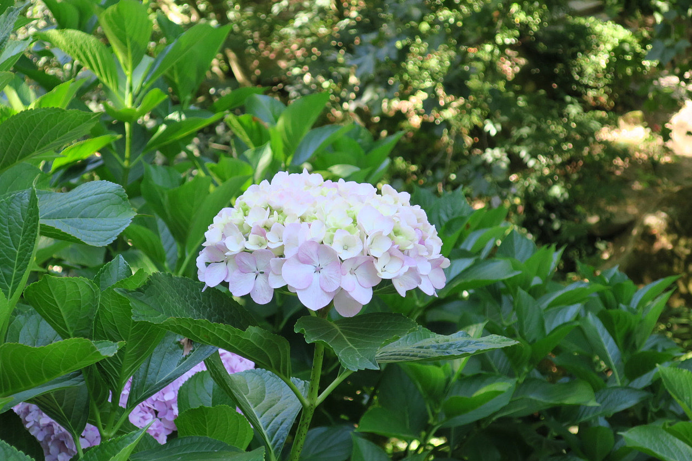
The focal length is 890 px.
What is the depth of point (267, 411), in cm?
73.5
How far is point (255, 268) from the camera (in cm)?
67.1
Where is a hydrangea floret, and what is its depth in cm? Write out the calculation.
Location: (322, 243)
Opposite edges: (205, 242), (440, 245)
Size in the image = √((440 - 205)² + (245 - 242)²) = 235 px
Actual size ≈ 17.5 cm
Distance from the camera = focal length · actual size / size in the image = 890 · 17.5 / 235 = 66.3 cm
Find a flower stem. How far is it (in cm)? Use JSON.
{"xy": [302, 427], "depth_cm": 67.8}
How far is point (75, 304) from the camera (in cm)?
62.2
